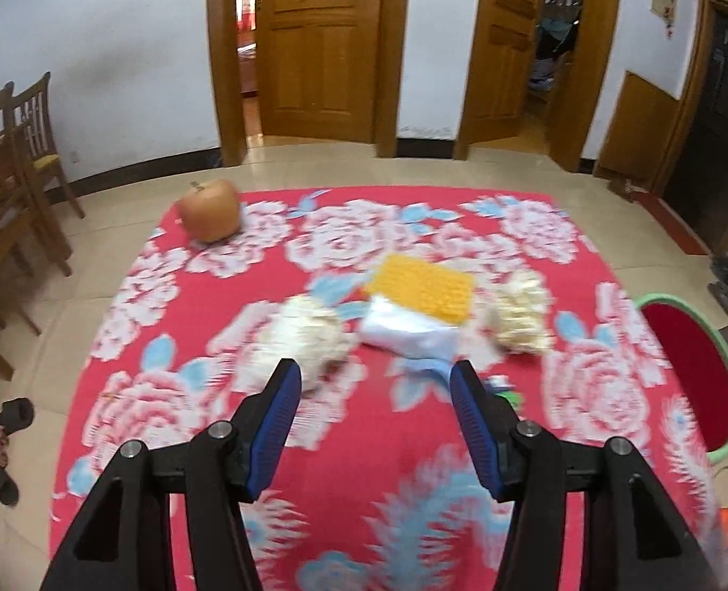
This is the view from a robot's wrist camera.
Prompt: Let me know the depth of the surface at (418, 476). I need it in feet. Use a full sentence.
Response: In camera coordinates, the surface at (418, 476) has a depth of 0.6 ft.

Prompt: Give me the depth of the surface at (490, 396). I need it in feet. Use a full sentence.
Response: In this image, the depth of the surface at (490, 396) is roughly 0.3 ft.

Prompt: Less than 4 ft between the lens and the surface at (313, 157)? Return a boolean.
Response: false

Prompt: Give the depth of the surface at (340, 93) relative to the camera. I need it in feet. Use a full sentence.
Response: The surface at (340, 93) lies at roughly 5.4 ft from the camera.

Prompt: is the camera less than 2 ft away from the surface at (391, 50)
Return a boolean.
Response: false

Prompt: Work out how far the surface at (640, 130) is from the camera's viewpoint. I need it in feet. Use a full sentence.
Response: Along the camera's viewing axis, the surface at (640, 130) is 4.9 ft out.

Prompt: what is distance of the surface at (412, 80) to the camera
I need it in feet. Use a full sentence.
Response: The photo places the surface at (412, 80) at a depth of 4.6 ft.

